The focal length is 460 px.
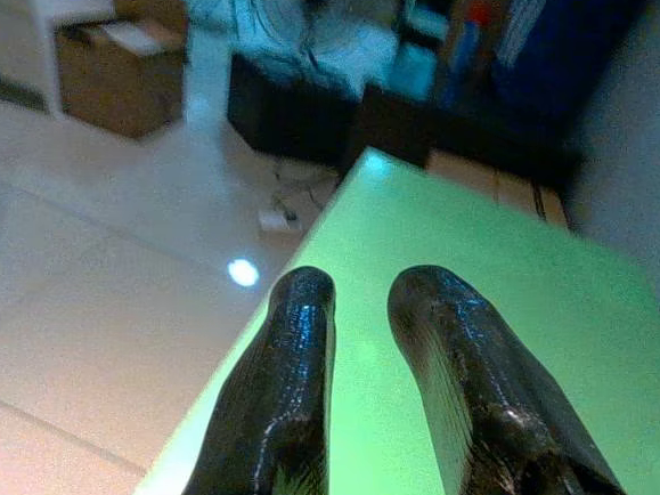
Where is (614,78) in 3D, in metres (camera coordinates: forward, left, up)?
(0.912, -0.576, 0.342)

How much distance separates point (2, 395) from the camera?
2.685 ft

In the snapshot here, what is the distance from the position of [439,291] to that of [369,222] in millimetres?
493

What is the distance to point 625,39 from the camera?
3.050 ft

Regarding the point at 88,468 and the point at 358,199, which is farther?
the point at 88,468

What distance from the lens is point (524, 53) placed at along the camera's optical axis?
1.070 meters

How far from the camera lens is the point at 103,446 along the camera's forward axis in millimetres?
790

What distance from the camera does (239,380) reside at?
0.213 ft

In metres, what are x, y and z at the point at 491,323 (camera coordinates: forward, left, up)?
(0.074, -0.026, -0.012)

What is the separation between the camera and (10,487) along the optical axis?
2.362 ft

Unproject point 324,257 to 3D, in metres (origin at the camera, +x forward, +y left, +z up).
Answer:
(0.499, 0.005, -0.011)

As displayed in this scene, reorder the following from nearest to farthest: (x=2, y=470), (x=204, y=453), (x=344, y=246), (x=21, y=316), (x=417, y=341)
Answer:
(x=204, y=453)
(x=417, y=341)
(x=344, y=246)
(x=2, y=470)
(x=21, y=316)

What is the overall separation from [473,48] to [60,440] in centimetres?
128.0

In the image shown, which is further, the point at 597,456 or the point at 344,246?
the point at 344,246

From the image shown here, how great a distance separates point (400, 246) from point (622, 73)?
0.684 meters

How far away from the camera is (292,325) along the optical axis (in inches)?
2.90

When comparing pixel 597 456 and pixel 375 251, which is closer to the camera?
pixel 597 456

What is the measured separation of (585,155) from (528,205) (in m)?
0.164

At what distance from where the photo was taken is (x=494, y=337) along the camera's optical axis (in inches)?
2.76

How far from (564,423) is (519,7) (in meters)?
1.249

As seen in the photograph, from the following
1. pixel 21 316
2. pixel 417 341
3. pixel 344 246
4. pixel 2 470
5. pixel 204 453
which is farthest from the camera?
pixel 21 316

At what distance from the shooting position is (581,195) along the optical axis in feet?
2.892
